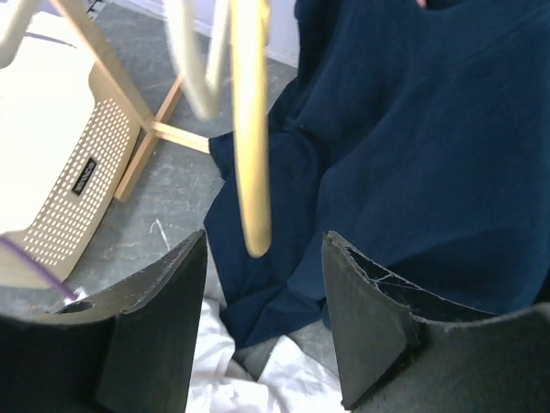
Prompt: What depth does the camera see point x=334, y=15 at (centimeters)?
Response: Estimated at 36.8 cm.

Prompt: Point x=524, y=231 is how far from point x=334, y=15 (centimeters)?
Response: Best guess: 32.2 cm.

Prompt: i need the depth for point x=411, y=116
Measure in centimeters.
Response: Around 18.7 cm.

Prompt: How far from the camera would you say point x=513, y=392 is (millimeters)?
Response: Looks like 39 mm.

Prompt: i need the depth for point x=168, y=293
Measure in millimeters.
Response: Looks like 86 mm.

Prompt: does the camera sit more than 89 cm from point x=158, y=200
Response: no

